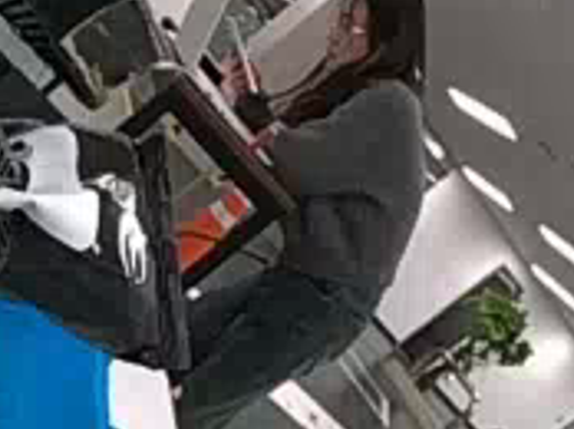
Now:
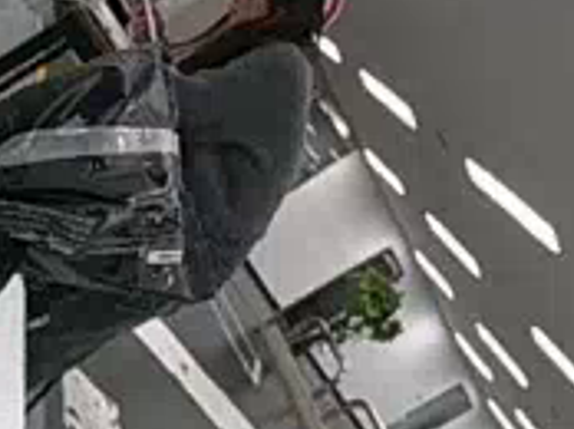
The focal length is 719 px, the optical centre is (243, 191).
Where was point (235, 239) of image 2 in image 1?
[365, 289]
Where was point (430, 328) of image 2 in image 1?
[560, 345]
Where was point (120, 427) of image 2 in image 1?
out of view
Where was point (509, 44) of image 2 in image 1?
out of view
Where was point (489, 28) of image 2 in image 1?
out of view
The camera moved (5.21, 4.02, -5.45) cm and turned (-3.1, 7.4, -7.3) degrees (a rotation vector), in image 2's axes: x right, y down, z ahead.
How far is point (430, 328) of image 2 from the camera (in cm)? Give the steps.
In image 1: (560, 345)
Lens distortion: small
Corrected for the turn = (560, 345) rotated by (3.1, -7.4, 7.3) degrees = (434, 330)
Parallax in x = 434 - 430 = 4 px, too small to triangulate
Depth by eye ≈ 839.6 cm
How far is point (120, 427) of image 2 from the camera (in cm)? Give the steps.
In image 1: out of view, so can't triangulate
Depth by eye ≈ 307.3 cm
